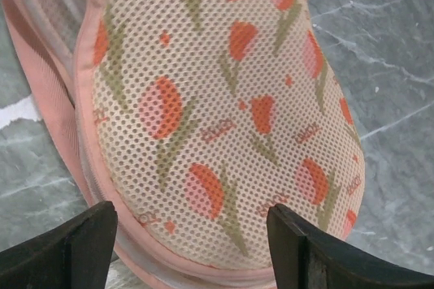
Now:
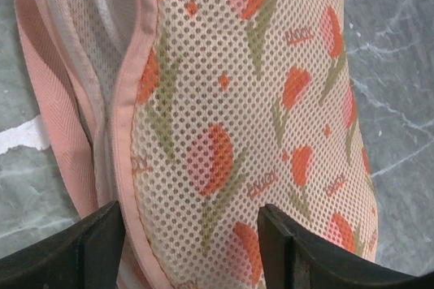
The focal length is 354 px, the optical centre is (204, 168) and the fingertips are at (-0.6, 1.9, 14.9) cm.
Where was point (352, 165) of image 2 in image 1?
[327, 114]
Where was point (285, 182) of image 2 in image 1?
[246, 129]
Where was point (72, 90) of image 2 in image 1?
[55, 68]
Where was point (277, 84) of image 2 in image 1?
[220, 37]
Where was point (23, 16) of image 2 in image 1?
[10, 12]
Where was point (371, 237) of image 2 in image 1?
[351, 182]
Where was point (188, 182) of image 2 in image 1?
[141, 128]
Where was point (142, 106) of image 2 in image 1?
[97, 68]
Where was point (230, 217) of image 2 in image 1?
[185, 159]
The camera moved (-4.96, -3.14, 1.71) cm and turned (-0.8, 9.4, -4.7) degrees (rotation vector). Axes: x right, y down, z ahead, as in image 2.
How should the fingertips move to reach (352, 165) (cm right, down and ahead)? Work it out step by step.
In image 1: (327, 114)
Lens distortion: small
Corrected for the turn = (327, 114) rotated by (0.8, -9.4, 4.7) degrees = (269, 119)
Disparity in x = 269 - 352 = -83 px
Pixels from centre = 269 - 204 = 65 px
Depth = (focal length * move right - pixels from centre * move ahead) / disparity = (354 * (-4.96) - 65 * 1.71) / (-83) = (-1755.84 - 111.15) / (-83) = -1866.99 / (-83) = 22.5 cm
Right of the camera = (x - centre x) * depth / focal length = (352 - 204) * 22.5 / 354 = 9.4 cm
Down from the camera = (y - centre y) * depth / focal length = (165 - 168) * 22.5 / 354 = -0.2 cm
From the fingertips = (right, down, depth) - fingertips = (9.4, -0.2, 22.5) - (-0.6, 1.9, 14.9) = (10.0, -2.1, 7.6) cm
Would the fingertips close on that exact spot? no
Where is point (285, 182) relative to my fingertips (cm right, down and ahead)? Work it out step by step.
In image 1: (246, 129)
Lens distortion: small
Corrected for the turn = (246, 129) rotated by (0.8, -9.4, 4.7) degrees = (191, 125)
Disparity in x = 191 - 285 = -94 px
Pixels from centre = 191 - 204 = -13 px
Depth = (focal length * move right - pixels from centre * move ahead) / disparity = (354 * (-4.96) - (-13) * 1.71) / (-94) = (-1755.84 - (-22.23)) / (-94) = -1733.61 / (-94) = 18.4 cm
Right of the camera = (x - centre x) * depth / focal length = (285 - 204) * 18.4 / 354 = 4.2 cm
Down from the camera = (y - centre y) * depth / focal length = (182 - 168) * 18.4 / 354 = 0.7 cm
From the fingertips = (right, down, depth) - fingertips = (4.2, 0.7, 18.4) - (-0.6, 1.9, 14.9) = (4.8, -1.2, 3.5) cm
Would the fingertips close on that exact spot? no
